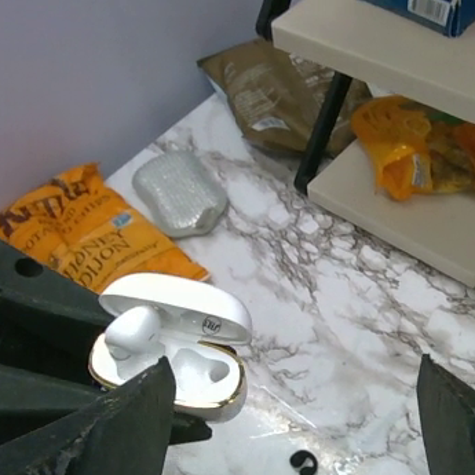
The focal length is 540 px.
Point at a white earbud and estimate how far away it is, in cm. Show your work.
Pixel: (130, 336)
Edges: (105, 339), (160, 326)
Size in pixels = √((160 - 105)² + (339 - 326)²) = 57 px
Physical size ≈ 1.8 cm
Depth = focal length × physical size / size in pixels = 540 × 1.8 / 57 = 17.1 cm
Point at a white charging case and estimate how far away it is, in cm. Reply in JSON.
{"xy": [204, 320], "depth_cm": 17.8}
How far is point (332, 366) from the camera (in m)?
0.549
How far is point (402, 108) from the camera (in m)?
0.583
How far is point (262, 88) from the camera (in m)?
0.736
